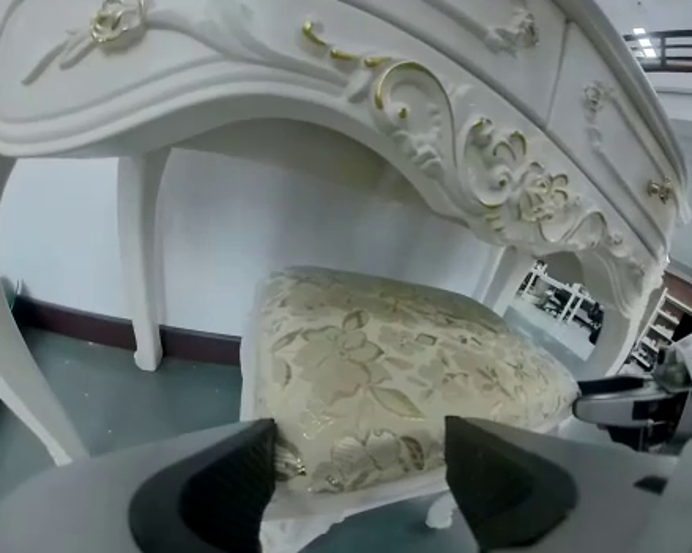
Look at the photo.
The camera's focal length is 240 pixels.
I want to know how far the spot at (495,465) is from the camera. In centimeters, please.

4.7 cm

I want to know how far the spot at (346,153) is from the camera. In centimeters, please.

46.3 cm

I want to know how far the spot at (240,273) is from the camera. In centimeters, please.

53.8 cm

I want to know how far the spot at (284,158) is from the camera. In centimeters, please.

45.1 cm

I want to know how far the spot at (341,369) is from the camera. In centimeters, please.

10.2 cm

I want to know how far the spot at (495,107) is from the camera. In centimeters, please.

11.4 cm

